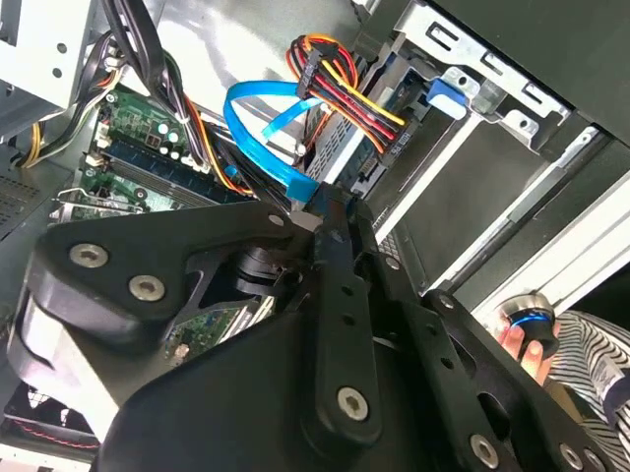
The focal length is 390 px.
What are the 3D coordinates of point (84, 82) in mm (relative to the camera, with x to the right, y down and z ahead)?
(-135, -90, 227)

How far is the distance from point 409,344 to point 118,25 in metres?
0.196

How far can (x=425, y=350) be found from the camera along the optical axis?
0.082m

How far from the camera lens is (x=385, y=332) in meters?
0.100

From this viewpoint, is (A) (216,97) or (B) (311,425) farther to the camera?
(A) (216,97)

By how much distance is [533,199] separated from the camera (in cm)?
18.1

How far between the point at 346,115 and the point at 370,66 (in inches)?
2.56

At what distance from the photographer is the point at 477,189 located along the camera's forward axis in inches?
9.51

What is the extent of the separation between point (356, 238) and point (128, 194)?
279mm

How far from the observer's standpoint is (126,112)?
30.3 cm

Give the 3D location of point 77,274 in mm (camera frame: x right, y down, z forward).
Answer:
(-40, 7, 66)

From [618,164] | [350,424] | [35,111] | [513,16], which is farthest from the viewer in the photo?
[35,111]

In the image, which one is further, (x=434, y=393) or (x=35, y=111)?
(x=35, y=111)

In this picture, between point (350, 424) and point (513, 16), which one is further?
point (513, 16)

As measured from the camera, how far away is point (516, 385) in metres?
0.091

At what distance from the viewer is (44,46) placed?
0.144m

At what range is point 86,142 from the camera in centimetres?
32.6

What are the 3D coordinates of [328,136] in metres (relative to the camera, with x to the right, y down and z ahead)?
(0.009, -0.058, 0.233)

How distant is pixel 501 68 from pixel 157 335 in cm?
14.9

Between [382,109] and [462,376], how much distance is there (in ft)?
0.394

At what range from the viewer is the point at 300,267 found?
4.39 inches

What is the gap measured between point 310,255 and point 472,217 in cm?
15.8

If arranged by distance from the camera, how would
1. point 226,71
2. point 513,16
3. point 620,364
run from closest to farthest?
point 513,16 < point 226,71 < point 620,364
